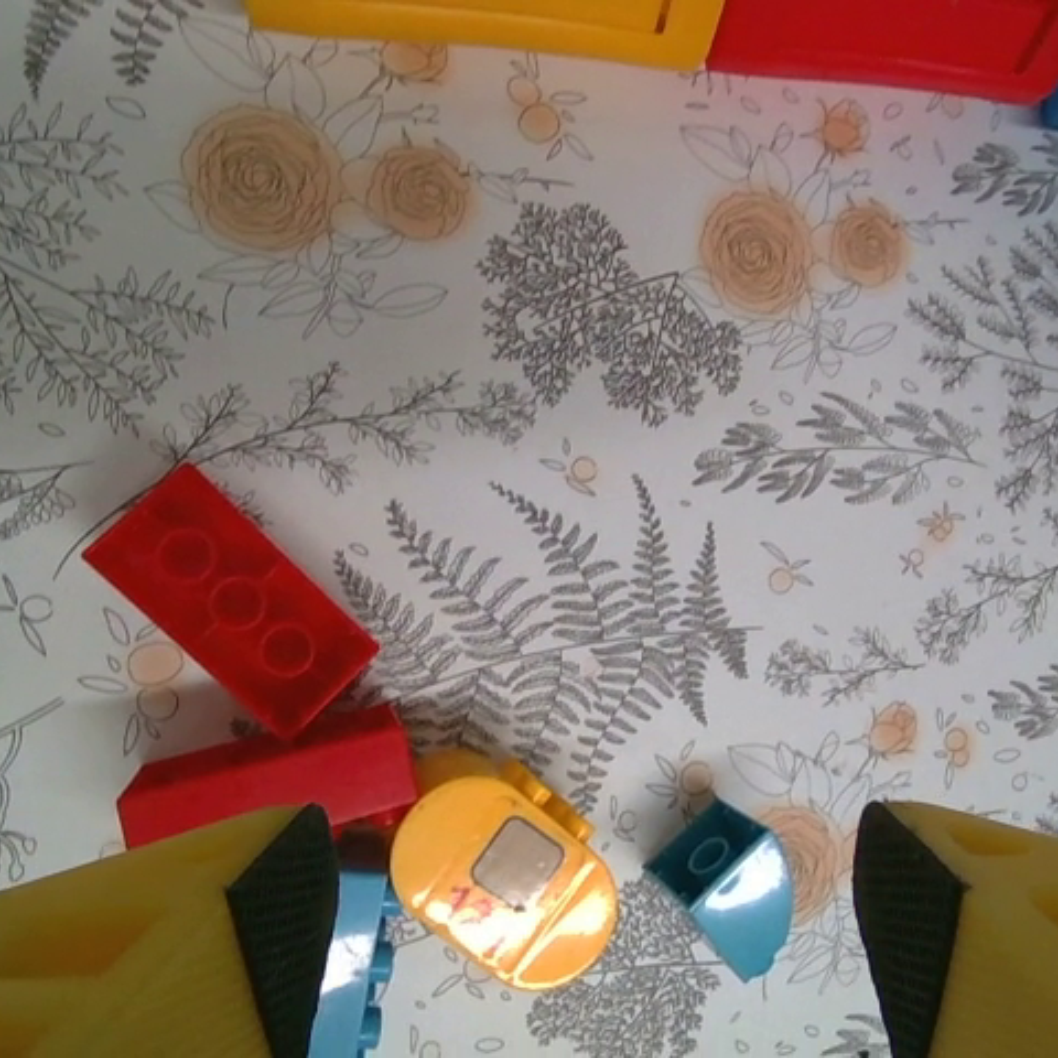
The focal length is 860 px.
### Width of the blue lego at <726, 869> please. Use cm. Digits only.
4.0

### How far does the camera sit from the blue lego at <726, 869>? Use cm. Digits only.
23.2

